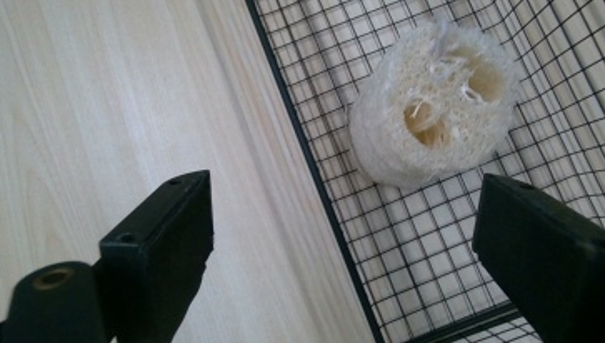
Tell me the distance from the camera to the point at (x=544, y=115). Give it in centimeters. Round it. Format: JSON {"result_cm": 22}
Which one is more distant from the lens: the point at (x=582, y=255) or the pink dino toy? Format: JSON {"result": null}
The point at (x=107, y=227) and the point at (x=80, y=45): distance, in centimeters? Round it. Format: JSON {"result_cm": 12}
